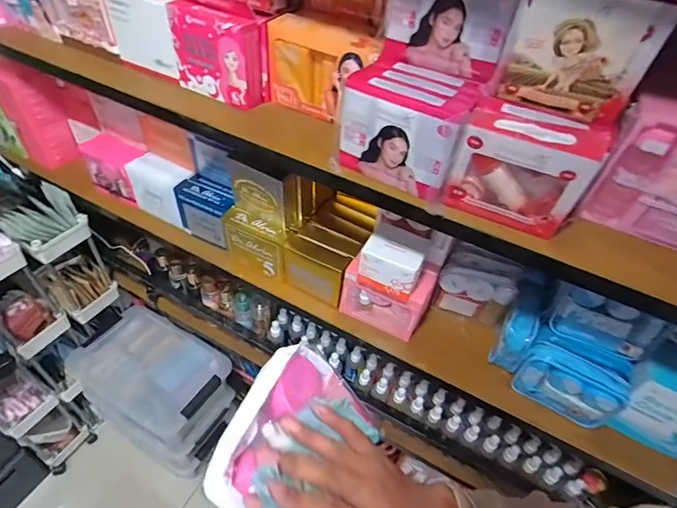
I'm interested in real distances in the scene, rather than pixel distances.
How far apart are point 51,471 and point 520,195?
1.604 metres

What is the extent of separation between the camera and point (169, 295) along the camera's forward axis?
3.572 feet

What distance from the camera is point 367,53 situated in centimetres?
52.3

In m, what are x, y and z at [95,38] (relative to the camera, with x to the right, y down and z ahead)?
(-0.421, -0.372, 0.687)

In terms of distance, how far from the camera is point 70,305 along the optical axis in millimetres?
1100

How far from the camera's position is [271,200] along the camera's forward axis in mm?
702

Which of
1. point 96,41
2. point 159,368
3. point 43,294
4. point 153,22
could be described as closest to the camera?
point 153,22

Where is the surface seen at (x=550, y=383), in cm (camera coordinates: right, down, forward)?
(34.1, 20.8, 63.9)

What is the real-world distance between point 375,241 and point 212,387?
73.3cm

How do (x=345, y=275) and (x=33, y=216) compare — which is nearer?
(x=345, y=275)

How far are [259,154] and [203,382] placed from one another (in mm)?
792

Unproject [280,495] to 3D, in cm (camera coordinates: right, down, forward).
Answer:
(-3.8, 15.9, 26.2)

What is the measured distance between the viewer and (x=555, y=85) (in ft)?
1.357

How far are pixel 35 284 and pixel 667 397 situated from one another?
1.309 m

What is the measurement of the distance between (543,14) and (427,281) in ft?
1.382

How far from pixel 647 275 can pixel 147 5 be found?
75.1 cm

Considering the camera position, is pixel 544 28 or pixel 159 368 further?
pixel 159 368

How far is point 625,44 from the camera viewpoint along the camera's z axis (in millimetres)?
374

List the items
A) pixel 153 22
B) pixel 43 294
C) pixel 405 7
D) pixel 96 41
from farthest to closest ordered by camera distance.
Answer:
1. pixel 43 294
2. pixel 96 41
3. pixel 153 22
4. pixel 405 7

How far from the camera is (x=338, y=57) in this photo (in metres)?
0.539

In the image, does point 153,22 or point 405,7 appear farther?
point 153,22

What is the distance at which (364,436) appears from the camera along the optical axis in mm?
342

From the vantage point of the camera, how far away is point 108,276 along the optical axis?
119.0 centimetres
